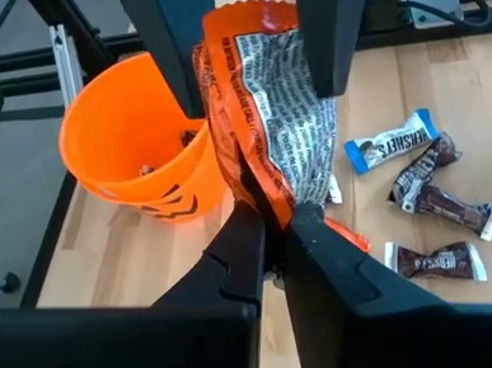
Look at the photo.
Please check if the orange candy bag near column 272, row 123's width goes beyond 1 centimeter.
=> yes
I need to know which of the orange candy bag near column 272, row 123 and the orange cup near column 125, row 123 is farther from the camera.
=> My answer is the orange cup.
Using depth, how far is the orange cup near column 125, row 123 from the orange candy bag near column 272, row 123?
=> approx 36.5 centimeters
